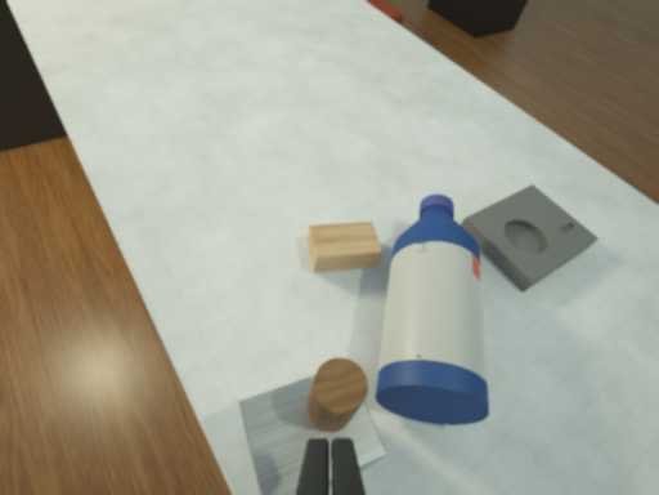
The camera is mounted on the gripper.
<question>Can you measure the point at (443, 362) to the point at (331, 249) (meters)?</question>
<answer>0.130 m</answer>
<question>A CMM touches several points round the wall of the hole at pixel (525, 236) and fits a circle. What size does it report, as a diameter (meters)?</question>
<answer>0.042 m</answer>
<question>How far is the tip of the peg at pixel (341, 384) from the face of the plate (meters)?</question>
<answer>0.037 m</answer>
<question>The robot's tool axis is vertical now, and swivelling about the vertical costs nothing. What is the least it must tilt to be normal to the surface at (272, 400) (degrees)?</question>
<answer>0 deg</answer>
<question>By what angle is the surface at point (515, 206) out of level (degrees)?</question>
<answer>0 deg</answer>
